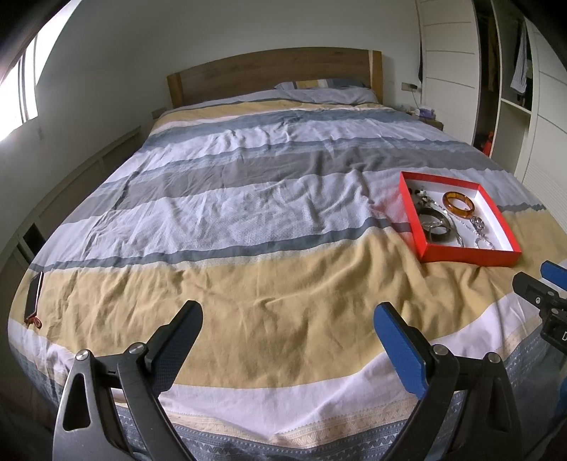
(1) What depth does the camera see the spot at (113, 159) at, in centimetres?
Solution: 128.1 centimetres
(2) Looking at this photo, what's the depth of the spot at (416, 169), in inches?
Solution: 17.3 inches
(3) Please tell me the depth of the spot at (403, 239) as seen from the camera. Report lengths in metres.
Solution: 0.291 metres
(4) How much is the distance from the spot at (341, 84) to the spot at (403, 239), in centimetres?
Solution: 166.6 centimetres
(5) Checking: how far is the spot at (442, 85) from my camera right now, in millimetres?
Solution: 1152 millimetres
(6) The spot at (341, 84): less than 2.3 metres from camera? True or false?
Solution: True
